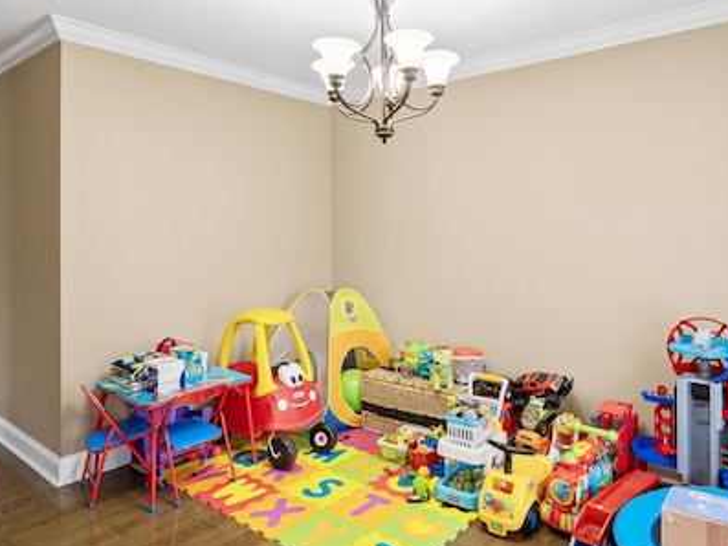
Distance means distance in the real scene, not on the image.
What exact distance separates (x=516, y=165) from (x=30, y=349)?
319 cm

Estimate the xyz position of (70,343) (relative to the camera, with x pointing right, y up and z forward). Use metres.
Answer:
(-1.61, -0.38, 3.12)

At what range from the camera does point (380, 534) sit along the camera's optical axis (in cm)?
257

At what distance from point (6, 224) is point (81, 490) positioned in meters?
1.73

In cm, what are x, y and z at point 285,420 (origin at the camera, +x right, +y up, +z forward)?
(-45, -86, 328)

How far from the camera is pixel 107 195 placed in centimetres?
321

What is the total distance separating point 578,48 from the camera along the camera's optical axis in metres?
3.01

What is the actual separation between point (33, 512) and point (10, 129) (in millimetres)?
2273

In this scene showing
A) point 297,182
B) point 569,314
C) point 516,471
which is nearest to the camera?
point 516,471

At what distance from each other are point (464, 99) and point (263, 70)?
1.46 metres

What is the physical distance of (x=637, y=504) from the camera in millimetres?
2285

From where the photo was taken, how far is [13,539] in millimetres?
2644

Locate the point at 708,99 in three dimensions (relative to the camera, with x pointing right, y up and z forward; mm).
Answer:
(1809, 910, 2635)

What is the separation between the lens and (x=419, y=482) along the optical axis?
290cm

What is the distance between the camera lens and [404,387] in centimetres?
357

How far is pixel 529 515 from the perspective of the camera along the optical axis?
252 centimetres

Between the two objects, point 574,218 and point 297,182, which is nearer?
point 574,218

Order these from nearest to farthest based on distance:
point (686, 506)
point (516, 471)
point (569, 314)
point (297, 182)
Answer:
1. point (686, 506)
2. point (516, 471)
3. point (569, 314)
4. point (297, 182)

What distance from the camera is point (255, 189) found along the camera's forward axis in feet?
13.1

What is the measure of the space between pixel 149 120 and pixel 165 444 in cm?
192

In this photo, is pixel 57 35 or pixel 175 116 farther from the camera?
pixel 175 116

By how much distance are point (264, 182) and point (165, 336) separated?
4.28ft

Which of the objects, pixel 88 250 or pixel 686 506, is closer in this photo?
pixel 686 506
